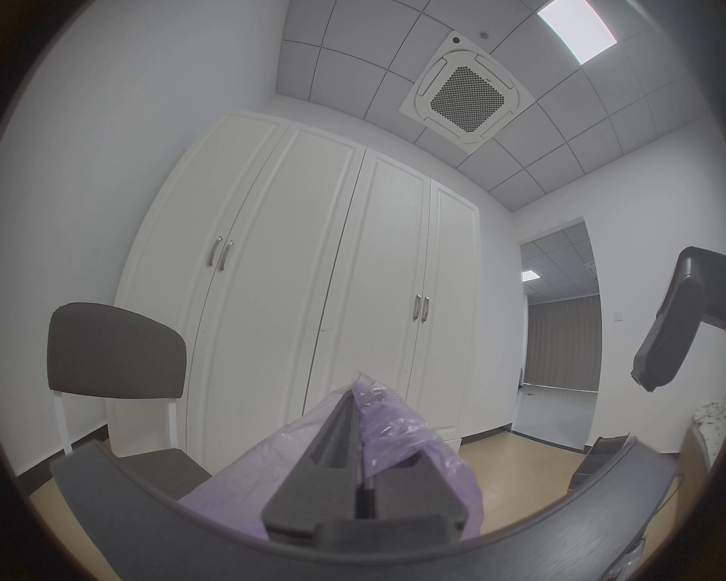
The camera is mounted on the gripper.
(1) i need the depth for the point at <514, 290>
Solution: It's roughly 201.6 cm from the lens.
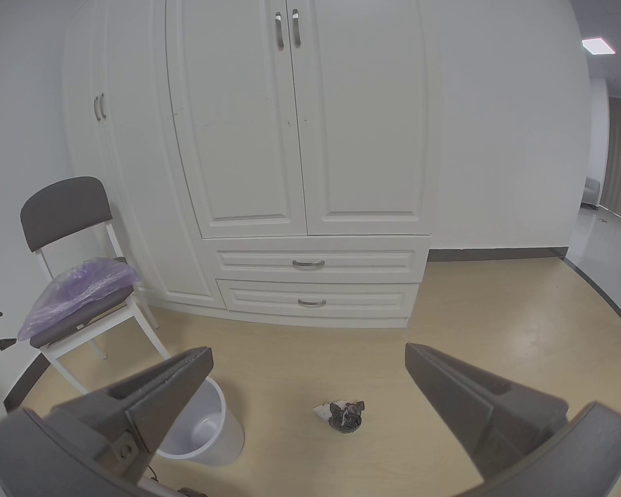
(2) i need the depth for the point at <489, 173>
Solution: It's roughly 94.5 cm from the lens.
